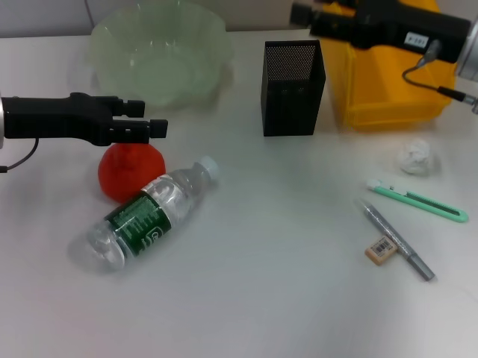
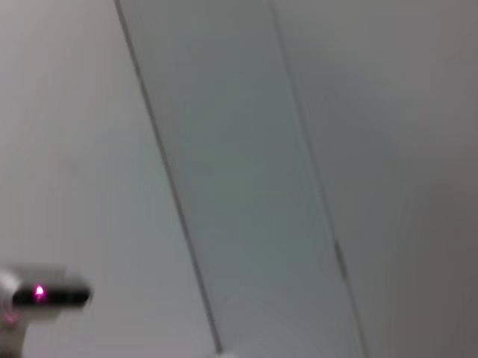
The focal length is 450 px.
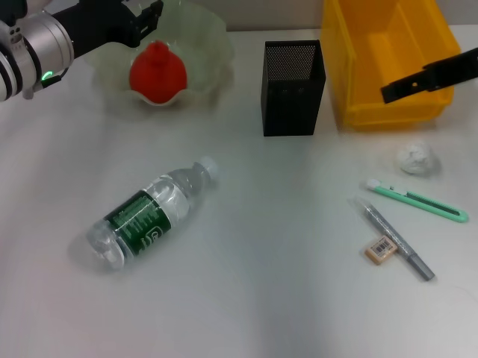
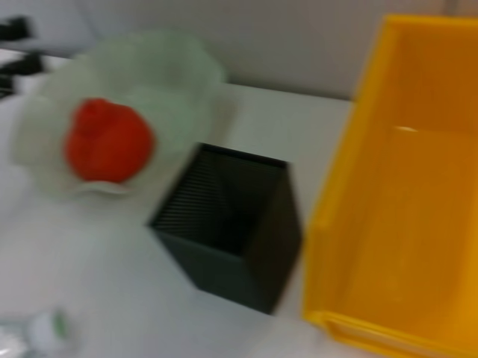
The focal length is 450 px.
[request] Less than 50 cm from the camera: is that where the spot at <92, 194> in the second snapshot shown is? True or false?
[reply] False.
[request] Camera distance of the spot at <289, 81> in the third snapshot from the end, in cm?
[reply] Approximately 55.2 cm.
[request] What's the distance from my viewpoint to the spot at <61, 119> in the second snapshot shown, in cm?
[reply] Maybe 77.1 cm.
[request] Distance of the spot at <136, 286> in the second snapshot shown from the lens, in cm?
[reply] Looks like 82.2 cm.
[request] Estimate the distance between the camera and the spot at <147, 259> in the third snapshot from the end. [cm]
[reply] I'd say 84.0 cm.
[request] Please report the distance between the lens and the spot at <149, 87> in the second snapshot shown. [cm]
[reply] Estimated at 84.8 cm.
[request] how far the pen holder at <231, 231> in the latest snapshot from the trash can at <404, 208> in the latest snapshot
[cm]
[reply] Roughly 14.8 cm in a straight line.
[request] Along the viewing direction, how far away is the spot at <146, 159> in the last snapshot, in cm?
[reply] It's about 45.9 cm away.
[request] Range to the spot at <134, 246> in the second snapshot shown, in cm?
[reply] It's about 82.6 cm away.
